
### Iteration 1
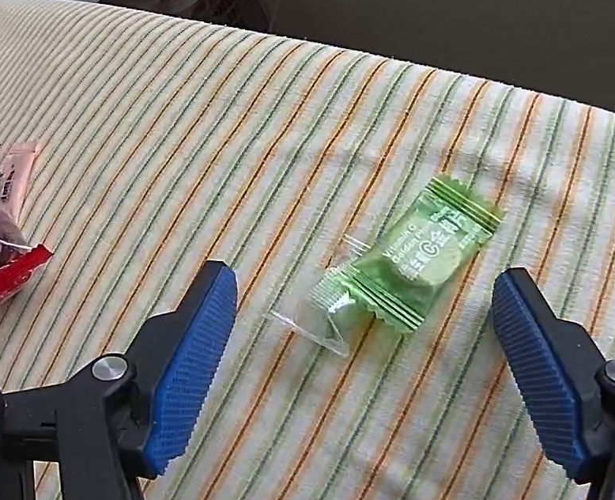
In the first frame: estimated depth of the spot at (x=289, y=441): 12.7 cm.
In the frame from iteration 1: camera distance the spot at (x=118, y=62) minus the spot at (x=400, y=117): 5.8 cm.

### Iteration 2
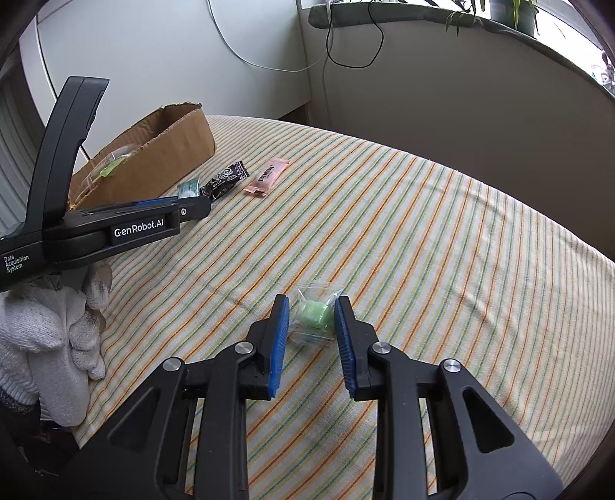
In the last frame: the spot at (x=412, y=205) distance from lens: 16.4 cm.
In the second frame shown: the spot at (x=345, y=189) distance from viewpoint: 18.2 cm.
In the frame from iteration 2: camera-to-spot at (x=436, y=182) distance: 17.5 cm.
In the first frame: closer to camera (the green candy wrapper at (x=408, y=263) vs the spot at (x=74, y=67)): The green candy wrapper at (x=408, y=263).
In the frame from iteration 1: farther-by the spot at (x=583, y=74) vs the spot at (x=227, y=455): 40.0 cm.
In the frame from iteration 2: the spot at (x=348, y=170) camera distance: 19.8 cm.
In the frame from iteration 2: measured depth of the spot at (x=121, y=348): 11.7 cm.
